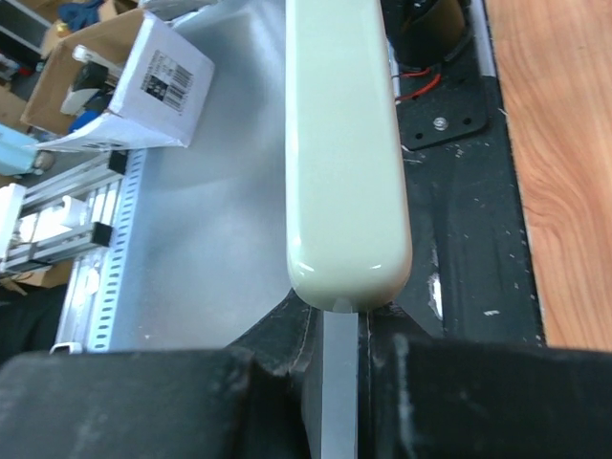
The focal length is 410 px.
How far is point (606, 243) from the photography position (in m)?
0.242

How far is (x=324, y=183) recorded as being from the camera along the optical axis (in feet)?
0.308

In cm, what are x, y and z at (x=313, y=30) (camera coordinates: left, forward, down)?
(-0.2, 11.2, -5.4)

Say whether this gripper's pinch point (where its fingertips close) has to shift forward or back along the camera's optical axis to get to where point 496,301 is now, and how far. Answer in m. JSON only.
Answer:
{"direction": "forward", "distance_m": 0.118}

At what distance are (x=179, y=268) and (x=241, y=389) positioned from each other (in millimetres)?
464

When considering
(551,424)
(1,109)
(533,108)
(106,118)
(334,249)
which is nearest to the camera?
(551,424)

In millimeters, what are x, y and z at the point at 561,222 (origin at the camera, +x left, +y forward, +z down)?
(-172, 261, -5)

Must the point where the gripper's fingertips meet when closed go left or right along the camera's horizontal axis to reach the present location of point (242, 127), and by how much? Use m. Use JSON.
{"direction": "left", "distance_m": 0.081}

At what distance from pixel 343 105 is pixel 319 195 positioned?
0.083 ft

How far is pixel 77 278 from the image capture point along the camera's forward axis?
1.963 feet

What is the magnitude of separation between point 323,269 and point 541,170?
0.257 m

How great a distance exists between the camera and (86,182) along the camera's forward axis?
25.41 inches

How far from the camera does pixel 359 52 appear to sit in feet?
0.353

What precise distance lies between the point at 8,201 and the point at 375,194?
32.21 inches

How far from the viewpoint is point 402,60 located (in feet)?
1.147

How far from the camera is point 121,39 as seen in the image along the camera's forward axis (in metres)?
0.564

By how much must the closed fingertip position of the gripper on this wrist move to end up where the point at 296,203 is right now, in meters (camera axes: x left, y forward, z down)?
(0.008, -0.056, -0.023)

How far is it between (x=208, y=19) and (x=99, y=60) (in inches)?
6.53

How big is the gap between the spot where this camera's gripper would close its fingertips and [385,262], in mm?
65

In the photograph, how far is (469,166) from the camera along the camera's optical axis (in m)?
0.309

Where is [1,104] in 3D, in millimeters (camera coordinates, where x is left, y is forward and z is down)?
(2437, 3475, -1004)

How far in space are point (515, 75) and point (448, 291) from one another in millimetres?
181

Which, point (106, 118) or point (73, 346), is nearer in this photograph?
point (106, 118)

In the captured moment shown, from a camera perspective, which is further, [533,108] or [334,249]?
[533,108]

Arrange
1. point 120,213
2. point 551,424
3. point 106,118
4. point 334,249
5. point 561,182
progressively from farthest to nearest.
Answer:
1. point 120,213
2. point 106,118
3. point 561,182
4. point 334,249
5. point 551,424

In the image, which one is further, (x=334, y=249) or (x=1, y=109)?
(x=1, y=109)

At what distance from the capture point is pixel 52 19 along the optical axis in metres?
3.369
